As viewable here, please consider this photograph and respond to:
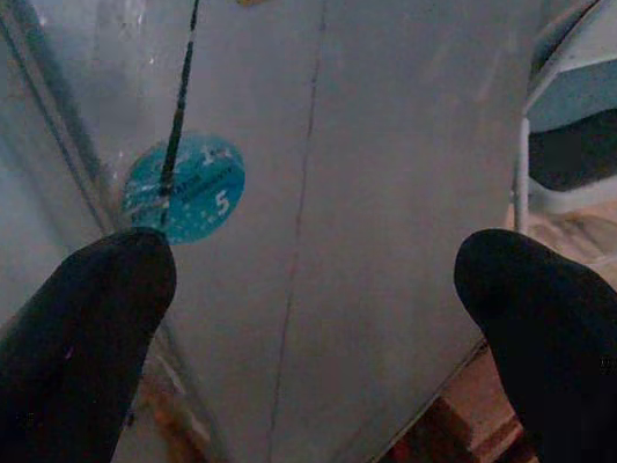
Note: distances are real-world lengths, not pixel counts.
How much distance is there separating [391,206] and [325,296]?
0.090 meters

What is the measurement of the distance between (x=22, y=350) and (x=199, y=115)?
0.180 m

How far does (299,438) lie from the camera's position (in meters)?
0.449

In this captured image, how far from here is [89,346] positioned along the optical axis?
2.60 inches

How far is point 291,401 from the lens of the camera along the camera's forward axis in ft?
1.332

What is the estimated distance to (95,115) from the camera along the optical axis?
19.3 cm

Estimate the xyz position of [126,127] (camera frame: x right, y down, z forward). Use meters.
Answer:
(-0.080, -0.046, 0.203)

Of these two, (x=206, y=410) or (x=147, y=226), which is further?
(x=206, y=410)

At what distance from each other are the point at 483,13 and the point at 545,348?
0.357 m

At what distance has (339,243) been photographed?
0.352 m

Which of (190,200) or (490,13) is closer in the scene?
(190,200)

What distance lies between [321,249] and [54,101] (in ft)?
0.661

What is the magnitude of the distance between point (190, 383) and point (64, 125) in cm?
18.9

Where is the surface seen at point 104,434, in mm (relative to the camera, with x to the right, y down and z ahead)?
(-32, 32, 73)

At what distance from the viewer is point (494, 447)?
750 mm

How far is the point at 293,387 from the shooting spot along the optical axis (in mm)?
398

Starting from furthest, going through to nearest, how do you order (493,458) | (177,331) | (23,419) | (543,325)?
(493,458), (177,331), (543,325), (23,419)

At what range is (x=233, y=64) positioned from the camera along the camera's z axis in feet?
0.735

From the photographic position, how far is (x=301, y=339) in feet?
1.226

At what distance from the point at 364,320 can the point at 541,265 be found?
0.357 m

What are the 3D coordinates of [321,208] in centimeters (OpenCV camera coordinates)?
(0.8, -1.5, 31.8)

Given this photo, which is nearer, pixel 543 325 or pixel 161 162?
pixel 543 325

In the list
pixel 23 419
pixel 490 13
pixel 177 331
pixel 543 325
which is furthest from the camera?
pixel 490 13
